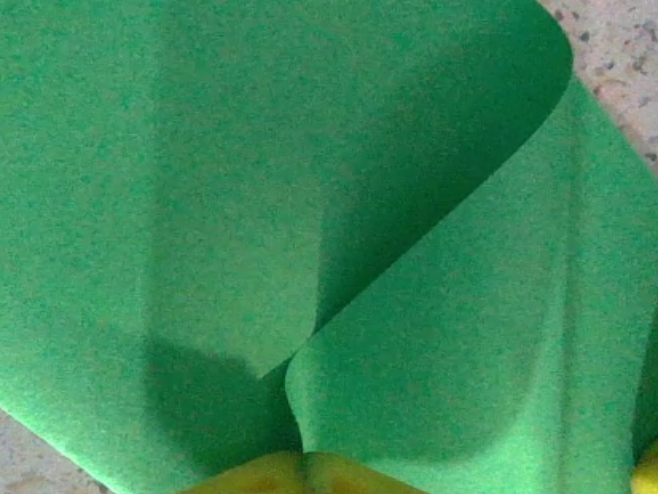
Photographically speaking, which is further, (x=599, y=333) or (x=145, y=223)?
(x=599, y=333)

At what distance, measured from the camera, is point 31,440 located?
0.267 ft

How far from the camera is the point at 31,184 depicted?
0.08 meters

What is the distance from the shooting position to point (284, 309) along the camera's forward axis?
91 millimetres

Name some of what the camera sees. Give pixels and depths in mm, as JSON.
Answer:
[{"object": "paper", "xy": [184, 118], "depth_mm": 85}]

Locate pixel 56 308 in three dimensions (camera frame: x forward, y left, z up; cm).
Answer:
(8.1, 3.7, -0.8)

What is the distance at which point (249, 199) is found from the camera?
0.09 m

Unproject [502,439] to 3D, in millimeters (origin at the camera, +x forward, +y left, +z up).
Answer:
(102, -28, -31)

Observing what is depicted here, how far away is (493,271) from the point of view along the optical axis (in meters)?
0.10

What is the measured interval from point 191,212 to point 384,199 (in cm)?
2.9

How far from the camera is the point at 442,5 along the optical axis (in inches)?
3.76

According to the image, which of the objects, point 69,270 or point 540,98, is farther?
point 540,98

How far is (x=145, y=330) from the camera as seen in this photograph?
3.36 inches

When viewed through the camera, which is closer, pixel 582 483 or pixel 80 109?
pixel 80 109

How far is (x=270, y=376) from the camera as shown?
91mm

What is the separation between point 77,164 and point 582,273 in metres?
0.08

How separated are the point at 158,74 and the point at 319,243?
0.03 m

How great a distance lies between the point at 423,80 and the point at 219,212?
0.121ft
